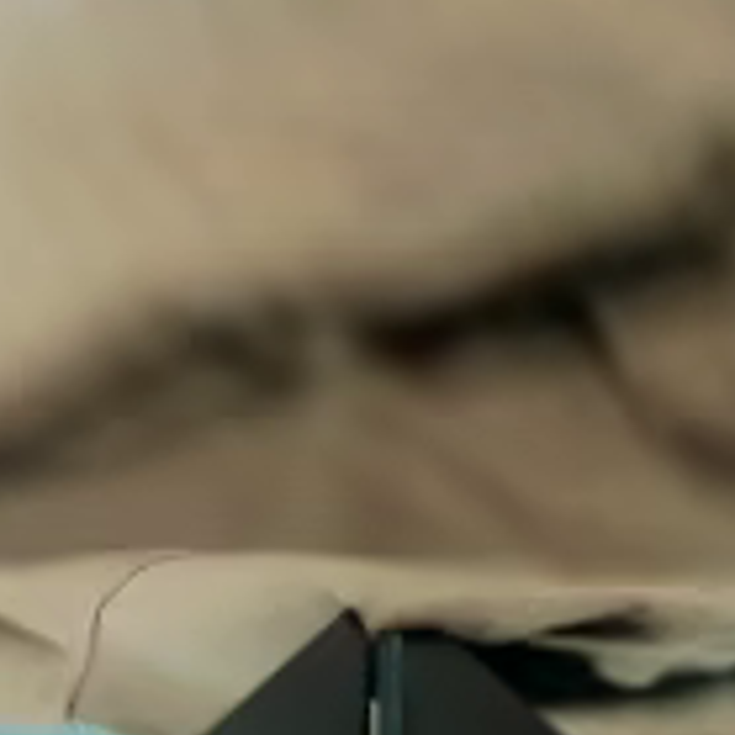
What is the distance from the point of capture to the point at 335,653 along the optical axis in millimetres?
169

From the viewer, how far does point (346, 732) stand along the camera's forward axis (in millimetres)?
146

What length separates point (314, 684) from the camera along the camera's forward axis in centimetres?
15.6

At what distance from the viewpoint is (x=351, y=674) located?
0.162m

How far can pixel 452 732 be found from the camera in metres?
0.141

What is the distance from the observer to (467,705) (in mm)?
149

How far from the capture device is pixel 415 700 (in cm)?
15.3

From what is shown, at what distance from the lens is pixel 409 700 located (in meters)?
0.154

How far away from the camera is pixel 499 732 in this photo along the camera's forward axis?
0.141 meters
